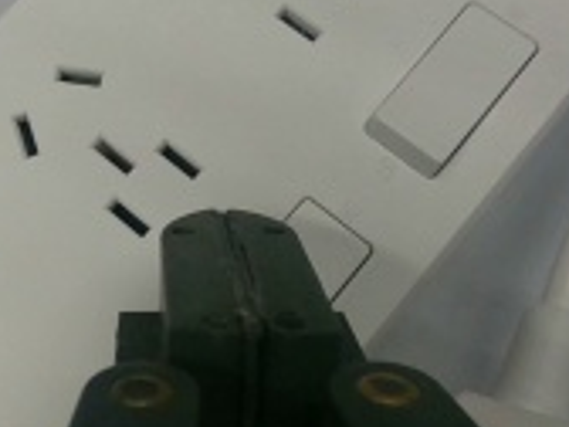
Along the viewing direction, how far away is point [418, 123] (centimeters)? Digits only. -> 12.3
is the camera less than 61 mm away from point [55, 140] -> No
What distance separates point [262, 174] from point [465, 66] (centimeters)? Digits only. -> 3.8
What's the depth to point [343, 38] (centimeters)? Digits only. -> 12.8
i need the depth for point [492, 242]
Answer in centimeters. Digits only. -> 14.7
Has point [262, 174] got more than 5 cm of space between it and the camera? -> Yes
